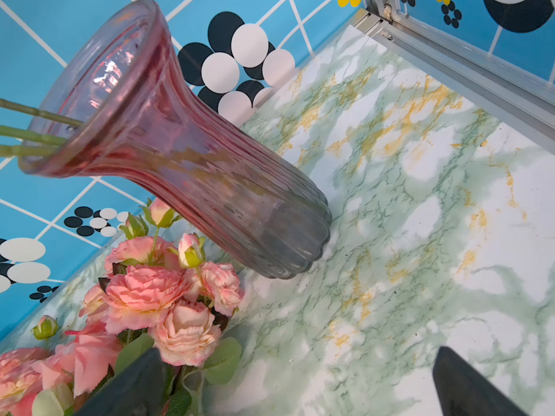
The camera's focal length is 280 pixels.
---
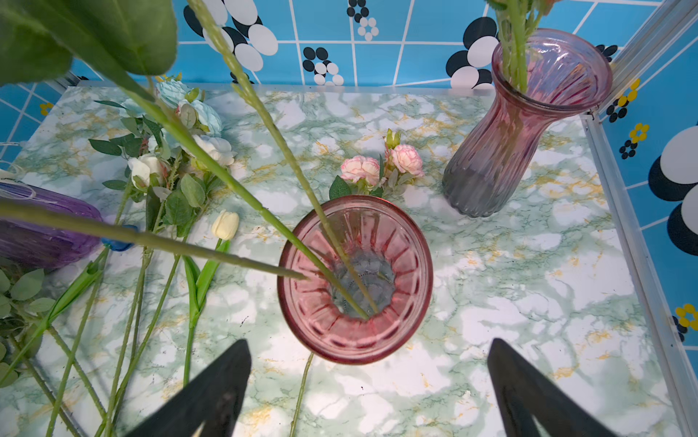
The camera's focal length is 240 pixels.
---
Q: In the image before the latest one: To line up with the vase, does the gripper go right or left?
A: left
